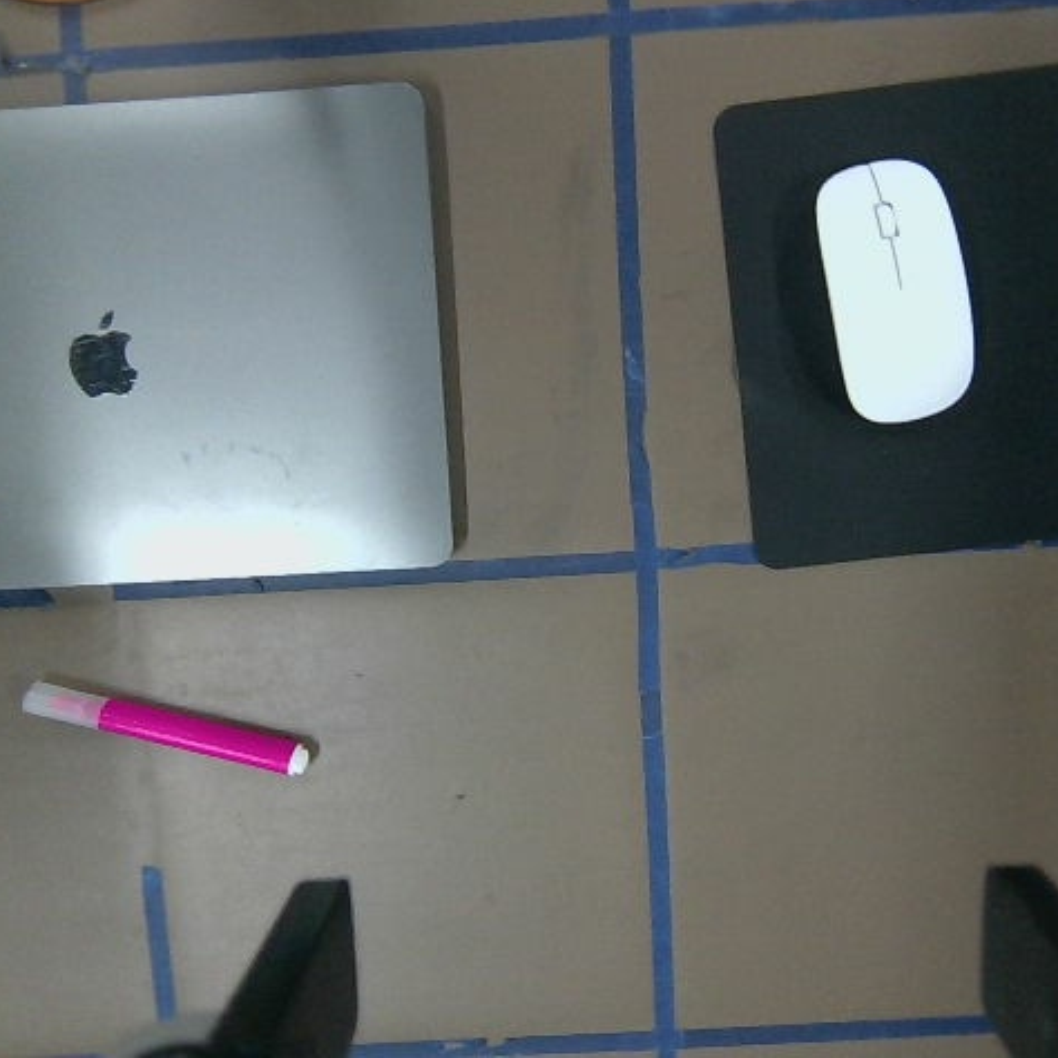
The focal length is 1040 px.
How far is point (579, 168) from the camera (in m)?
0.46
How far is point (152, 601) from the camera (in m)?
0.49
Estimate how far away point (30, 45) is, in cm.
45.7
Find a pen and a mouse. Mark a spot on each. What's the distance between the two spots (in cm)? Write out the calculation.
Pen: pixel (126, 717), depth ≈ 48.7 cm
Mouse: pixel (889, 253), depth ≈ 44.0 cm
Gap across the image ≈ 40.1 cm
Depth gap = 48.7 - 44.0 = 4.7 cm
Straight-line distance = √(gap across the image² + depth gap²) = √(40.1² + 4.7²) = 40.4 cm
